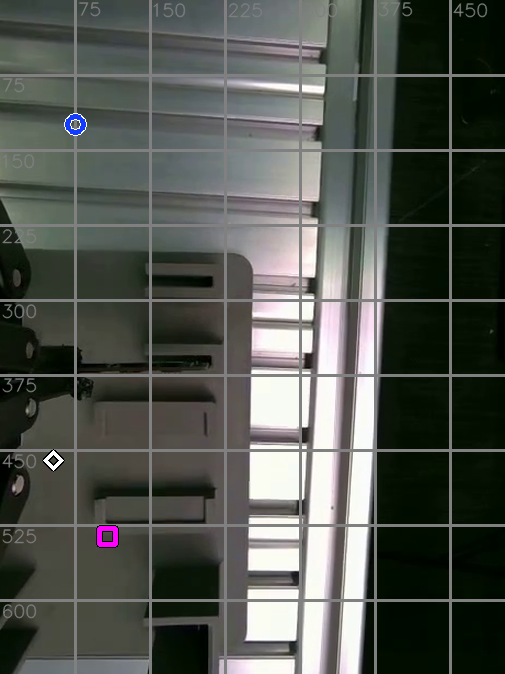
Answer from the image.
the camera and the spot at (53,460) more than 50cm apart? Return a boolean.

False

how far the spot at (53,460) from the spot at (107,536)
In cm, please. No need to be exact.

5cm

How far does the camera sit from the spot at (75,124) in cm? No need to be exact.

22cm

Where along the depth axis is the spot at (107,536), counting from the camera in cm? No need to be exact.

22cm

